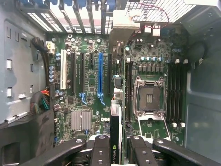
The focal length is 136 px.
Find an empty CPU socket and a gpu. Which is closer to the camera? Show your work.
Empty CPU socket: pixel (149, 98), depth ~ 32.0 cm
Gpu: pixel (116, 138), depth ~ 12.2 cm
Depths: 12.2 < 32.0
Closer to the camera: gpu
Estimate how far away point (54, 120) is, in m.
0.304
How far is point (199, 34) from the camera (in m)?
0.266
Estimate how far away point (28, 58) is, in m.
0.235
